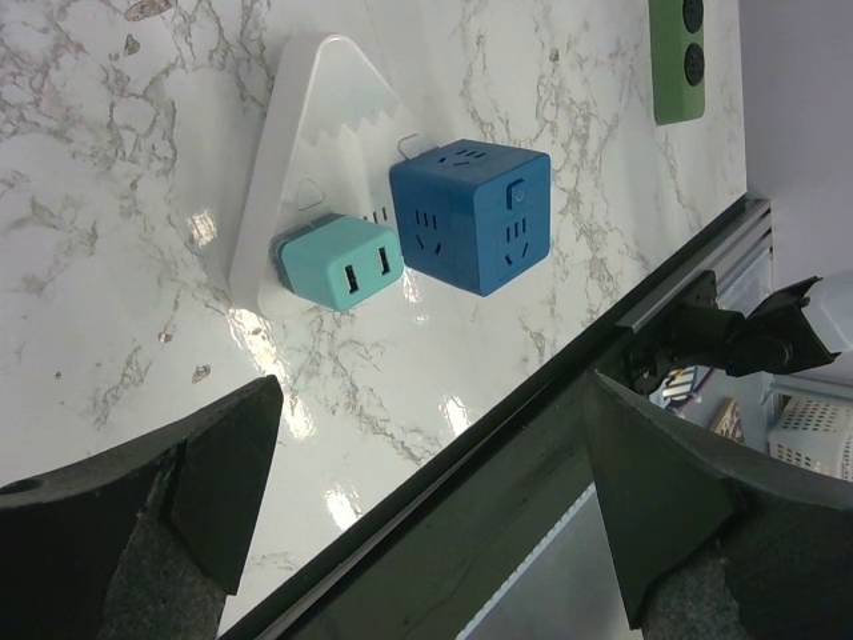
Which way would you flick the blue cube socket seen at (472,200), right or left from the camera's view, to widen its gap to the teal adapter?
right
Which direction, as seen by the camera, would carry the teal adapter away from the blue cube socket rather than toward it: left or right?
left
